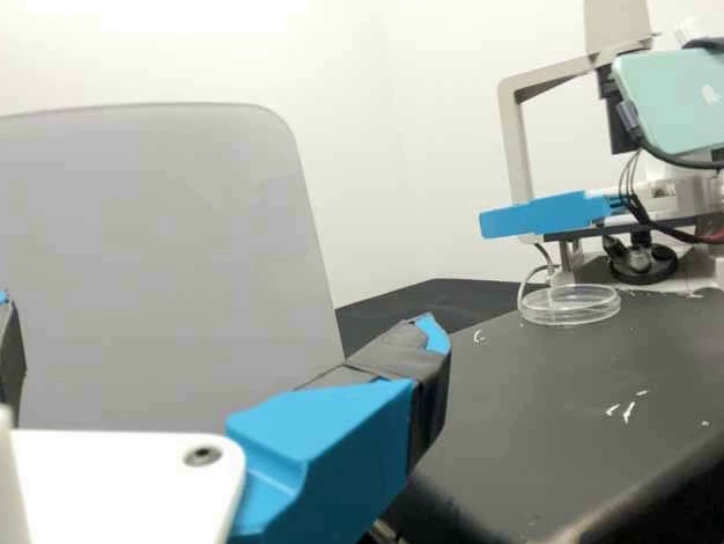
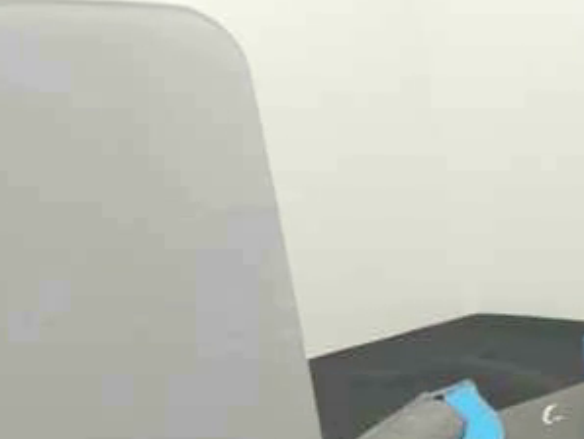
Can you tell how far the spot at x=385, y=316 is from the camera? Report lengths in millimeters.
1121 mm

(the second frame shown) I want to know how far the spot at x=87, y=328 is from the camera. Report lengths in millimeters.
357 mm

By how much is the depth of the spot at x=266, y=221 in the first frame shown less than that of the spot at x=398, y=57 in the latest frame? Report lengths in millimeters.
775 mm

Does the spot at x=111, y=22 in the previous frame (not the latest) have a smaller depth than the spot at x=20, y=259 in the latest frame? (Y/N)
N

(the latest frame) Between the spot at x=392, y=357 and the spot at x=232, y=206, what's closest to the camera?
the spot at x=232, y=206

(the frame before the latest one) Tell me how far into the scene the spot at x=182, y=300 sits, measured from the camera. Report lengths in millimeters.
347 mm

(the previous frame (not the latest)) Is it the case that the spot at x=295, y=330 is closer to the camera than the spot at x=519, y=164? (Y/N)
Y

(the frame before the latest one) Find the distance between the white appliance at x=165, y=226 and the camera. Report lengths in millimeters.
343 mm

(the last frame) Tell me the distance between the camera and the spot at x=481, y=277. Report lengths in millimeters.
1140 mm

